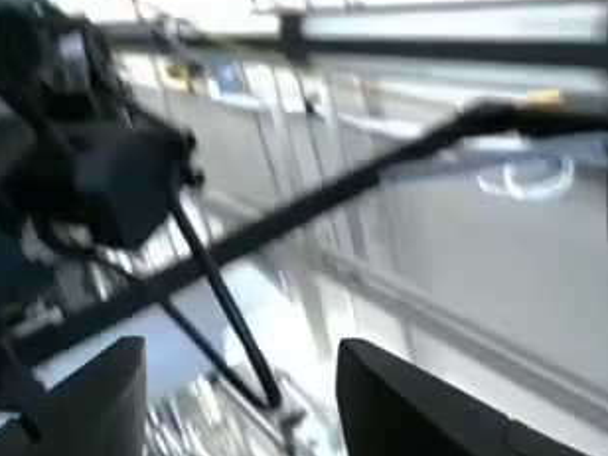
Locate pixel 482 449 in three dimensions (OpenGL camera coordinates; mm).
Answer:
(18, -23, -71)

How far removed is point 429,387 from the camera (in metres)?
0.087

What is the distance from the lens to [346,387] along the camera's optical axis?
101 millimetres

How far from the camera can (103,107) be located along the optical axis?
1.160 feet

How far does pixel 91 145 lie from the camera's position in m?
0.321

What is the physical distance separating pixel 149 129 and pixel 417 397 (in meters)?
0.271

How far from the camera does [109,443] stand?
71mm

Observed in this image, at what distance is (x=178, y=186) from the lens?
33.5 centimetres

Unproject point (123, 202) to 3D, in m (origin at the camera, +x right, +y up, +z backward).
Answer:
(-0.091, 0.013, -0.311)

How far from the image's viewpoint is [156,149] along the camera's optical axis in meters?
0.321

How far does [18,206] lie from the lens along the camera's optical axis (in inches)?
12.31

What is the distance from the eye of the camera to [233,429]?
4.849 metres

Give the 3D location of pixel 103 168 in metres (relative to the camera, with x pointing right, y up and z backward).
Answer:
(-0.100, 0.030, -0.309)
